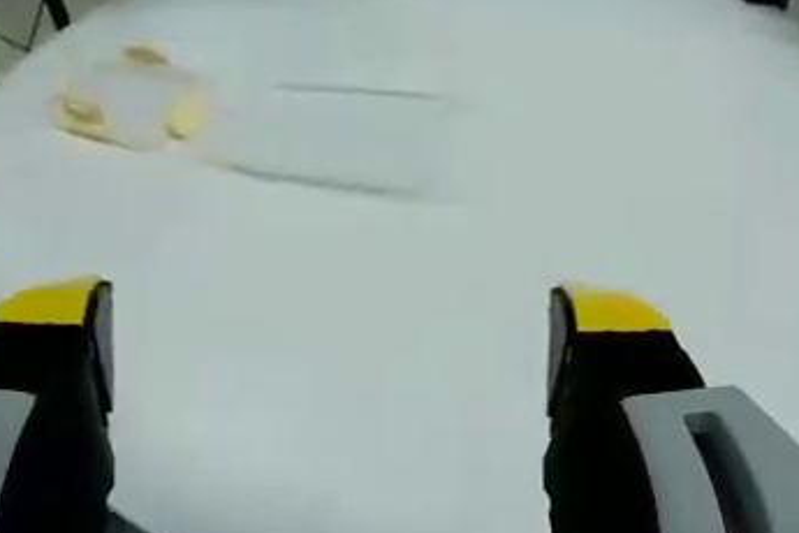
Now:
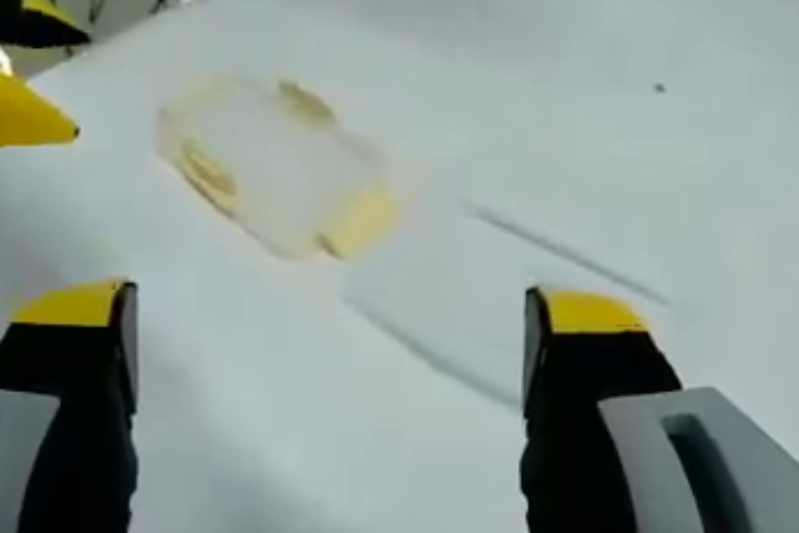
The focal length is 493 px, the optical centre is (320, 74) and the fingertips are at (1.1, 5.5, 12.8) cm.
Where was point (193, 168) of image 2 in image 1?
[70, 115]
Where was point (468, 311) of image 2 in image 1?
[290, 142]
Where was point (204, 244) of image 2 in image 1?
[87, 161]
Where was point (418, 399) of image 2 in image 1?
[258, 201]
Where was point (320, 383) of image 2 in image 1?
[183, 212]
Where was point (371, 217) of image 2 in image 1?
[204, 110]
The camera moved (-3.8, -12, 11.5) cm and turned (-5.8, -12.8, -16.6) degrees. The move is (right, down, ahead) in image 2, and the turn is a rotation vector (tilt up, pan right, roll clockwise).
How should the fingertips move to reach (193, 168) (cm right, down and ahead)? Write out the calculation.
Same point in image 1: (70, 115)
Lens distortion: large, but it mostly cancels out here
Corrected for the turn = (70, 115) rotated by (5.8, 12.8, 16.6) degrees = (200, 12)
Parallax in y = 12 - 168 = -156 px
Pixels from centre = 12 - 74 = -62 px
Depth = (focal length * move down - pixels from centre * move ahead) / parallax = (493 * (-12) - (-62) * 11.5) / (-156) = (-5916 - (-713)) / (-156) = -5203 / (-156) = 33.4 cm
Right of the camera ~ -9.0 cm
Down from the camera ~ 6.6 cm
Offset = (right, down, depth) - fingertips = (-9.0, 6.6, 33.4) - (1.1, 5.5, 12.8) = (-10.1, 1.1, 20.6) cm
Between the fingers? no
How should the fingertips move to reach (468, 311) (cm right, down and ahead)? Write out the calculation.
Same point in image 1: (290, 142)
Lens distortion: too large to triangulate
Estimated depth ~ 24.9 cm
Right of the camera ~ 8.5 cm
Down from the camera ~ 13.5 cm
Offset = (right, down, depth) - fingertips = (8.5, 13.5, 24.9) - (1.1, 5.5, 12.8) = (7.4, 8.0, 12.1) cm
Between the fingers? no
